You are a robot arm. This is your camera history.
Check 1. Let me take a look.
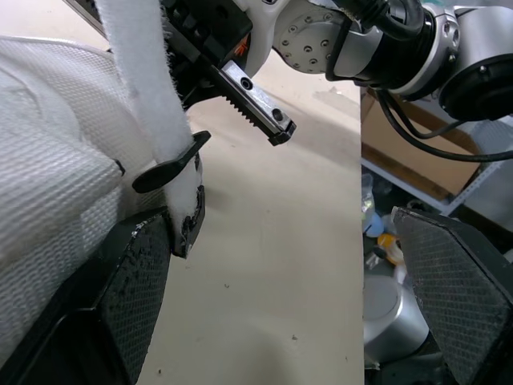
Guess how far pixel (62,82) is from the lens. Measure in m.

0.087 metres

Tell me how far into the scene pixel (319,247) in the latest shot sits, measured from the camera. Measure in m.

0.186 metres

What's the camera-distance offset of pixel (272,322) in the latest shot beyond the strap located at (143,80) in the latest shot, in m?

0.073 metres

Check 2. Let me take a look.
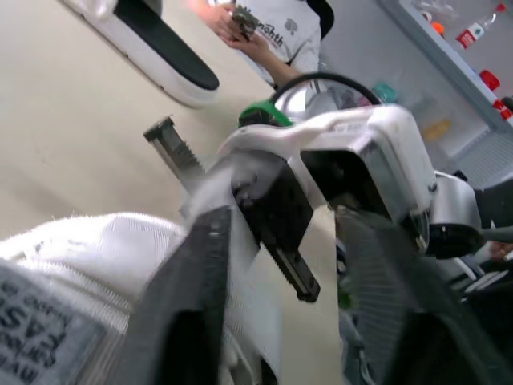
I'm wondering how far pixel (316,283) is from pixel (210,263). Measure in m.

0.108 metres

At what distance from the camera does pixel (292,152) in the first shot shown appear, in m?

0.247 metres

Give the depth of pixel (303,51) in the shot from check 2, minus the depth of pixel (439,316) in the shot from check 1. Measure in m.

0.979 metres

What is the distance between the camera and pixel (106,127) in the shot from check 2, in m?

0.220 metres

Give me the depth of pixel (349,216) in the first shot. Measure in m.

0.220 metres

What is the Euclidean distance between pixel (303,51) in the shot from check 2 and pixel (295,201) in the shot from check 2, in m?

1.040 metres

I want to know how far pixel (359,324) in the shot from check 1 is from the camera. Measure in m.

0.162 metres

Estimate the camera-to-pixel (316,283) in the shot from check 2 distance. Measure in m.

0.163 metres

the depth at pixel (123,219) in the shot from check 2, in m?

0.111 metres

